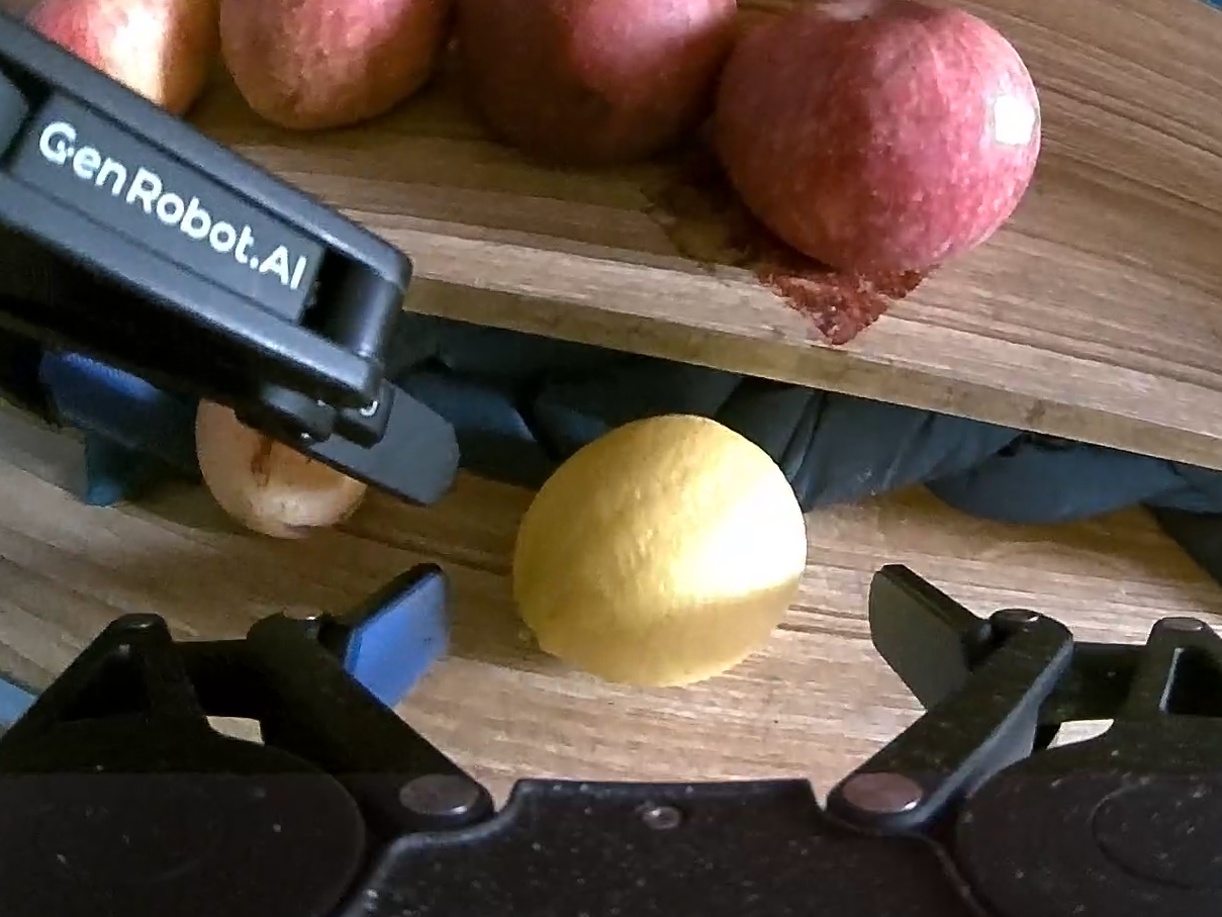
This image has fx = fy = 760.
the yellow lemon at (x=662, y=549) z-depth: 139 millimetres
width of the yellow lemon at (x=662, y=549): 56 millimetres
